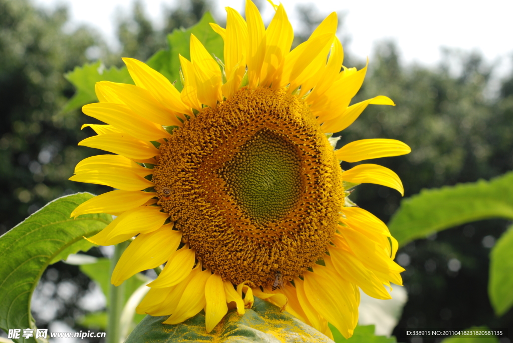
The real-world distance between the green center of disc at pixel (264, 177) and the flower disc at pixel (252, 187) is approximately 1.5 centimeters.
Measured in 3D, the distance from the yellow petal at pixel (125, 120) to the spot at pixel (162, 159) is 4.0 centimeters.
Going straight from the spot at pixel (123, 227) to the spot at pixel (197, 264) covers 6.8 centimeters.
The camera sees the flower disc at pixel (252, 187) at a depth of 46.8 centimeters.
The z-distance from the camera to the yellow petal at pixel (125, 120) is 43.6 centimeters.
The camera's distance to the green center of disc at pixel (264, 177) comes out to 47.6 centimeters.
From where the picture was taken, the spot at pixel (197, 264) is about 45.4 centimeters away.
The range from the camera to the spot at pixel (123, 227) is 41.9 centimeters.
